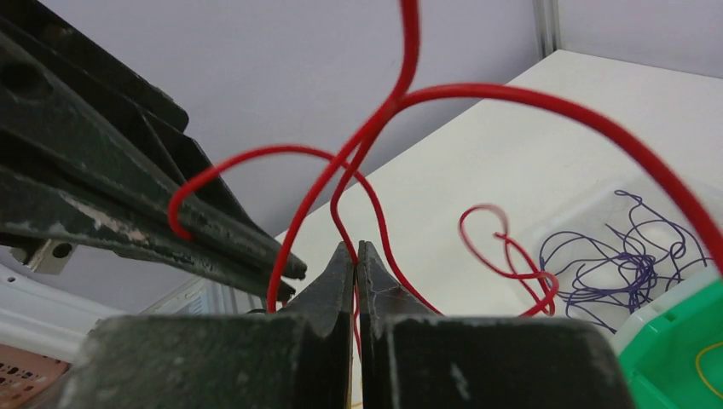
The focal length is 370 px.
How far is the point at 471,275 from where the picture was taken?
1.478 ft

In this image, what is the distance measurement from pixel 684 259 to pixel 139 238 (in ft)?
1.49

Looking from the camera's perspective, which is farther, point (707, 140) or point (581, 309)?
point (707, 140)

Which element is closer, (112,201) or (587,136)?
(112,201)

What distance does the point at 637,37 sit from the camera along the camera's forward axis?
591 mm

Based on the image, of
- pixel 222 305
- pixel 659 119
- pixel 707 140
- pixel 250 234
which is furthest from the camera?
pixel 222 305

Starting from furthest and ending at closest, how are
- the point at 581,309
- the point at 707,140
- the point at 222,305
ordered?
the point at 222,305
the point at 707,140
the point at 581,309

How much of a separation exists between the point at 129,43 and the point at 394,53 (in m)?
0.40

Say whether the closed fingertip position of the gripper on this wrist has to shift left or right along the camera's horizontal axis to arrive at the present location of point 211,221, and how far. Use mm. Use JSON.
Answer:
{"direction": "left", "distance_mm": 37}

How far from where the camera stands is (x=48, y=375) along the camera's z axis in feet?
2.07

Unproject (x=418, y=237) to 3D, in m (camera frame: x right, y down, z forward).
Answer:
(0.084, 0.045, 0.530)

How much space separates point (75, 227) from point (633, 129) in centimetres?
62.0

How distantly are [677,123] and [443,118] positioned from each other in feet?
1.19

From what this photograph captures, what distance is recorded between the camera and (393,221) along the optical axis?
57.4 cm

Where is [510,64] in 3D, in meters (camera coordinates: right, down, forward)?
(0.306, -0.288, 0.744)

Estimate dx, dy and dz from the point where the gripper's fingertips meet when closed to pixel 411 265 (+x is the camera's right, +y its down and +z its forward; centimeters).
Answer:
(7.2, 6.4, 35.1)

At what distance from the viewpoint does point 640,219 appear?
0.39 meters

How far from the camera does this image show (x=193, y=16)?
1.648 feet

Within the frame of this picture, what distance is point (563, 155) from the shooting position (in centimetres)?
52.2

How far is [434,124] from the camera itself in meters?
0.73

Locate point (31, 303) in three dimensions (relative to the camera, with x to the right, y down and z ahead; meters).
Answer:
(-0.296, 0.088, 0.329)

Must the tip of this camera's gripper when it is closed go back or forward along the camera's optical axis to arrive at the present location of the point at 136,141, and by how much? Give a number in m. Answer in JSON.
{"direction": "back", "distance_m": 0.028}

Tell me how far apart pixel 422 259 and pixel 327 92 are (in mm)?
327

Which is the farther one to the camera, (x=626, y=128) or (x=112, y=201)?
(x=626, y=128)

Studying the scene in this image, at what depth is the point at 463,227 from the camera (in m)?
0.51

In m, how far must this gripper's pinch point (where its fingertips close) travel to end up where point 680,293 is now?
0.28

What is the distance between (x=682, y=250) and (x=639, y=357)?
0.15m
